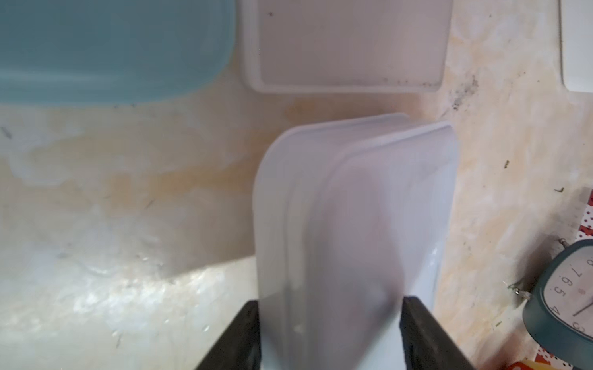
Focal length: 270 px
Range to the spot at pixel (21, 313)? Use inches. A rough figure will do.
4 inches
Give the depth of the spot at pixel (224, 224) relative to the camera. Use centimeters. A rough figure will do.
11 centimeters
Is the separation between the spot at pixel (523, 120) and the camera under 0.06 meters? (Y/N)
N
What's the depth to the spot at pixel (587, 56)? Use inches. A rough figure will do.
5 inches
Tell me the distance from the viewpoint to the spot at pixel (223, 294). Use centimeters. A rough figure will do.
12 centimeters
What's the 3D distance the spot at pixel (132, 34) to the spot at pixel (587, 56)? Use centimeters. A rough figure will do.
22 centimeters
